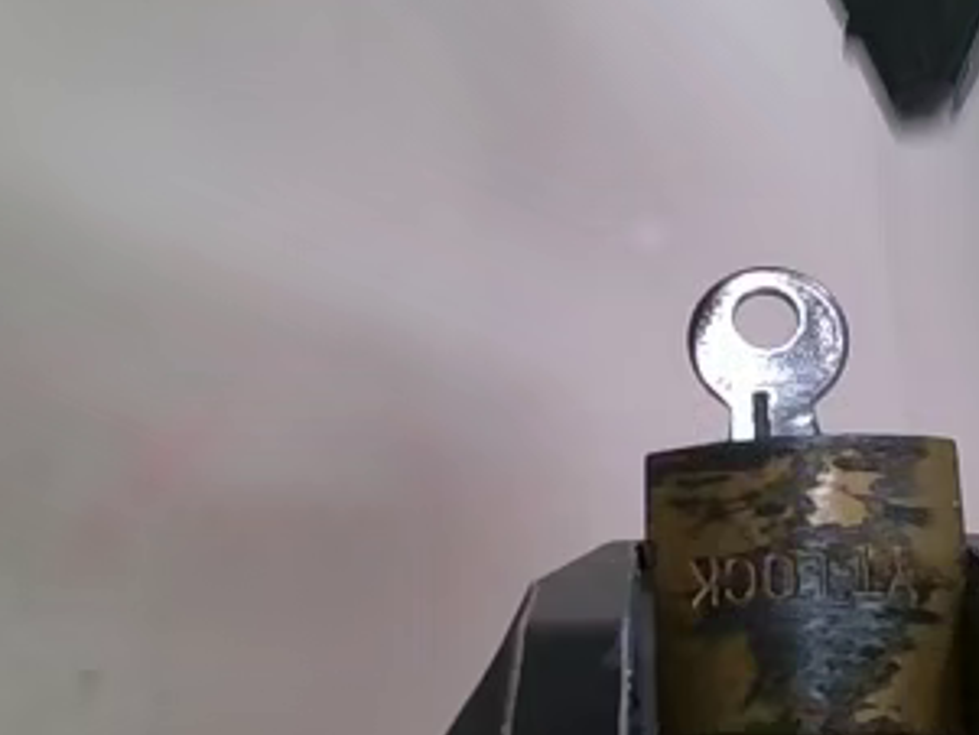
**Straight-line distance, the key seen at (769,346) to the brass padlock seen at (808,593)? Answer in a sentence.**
Between the key seen at (769,346) and the brass padlock seen at (808,593), the distance is 21 millimeters.

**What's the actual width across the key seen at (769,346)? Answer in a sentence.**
Edge to edge, the key seen at (769,346) spans 12 millimeters.

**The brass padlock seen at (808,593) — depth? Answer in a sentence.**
The camera is separated from the brass padlock seen at (808,593) by 89 millimeters.

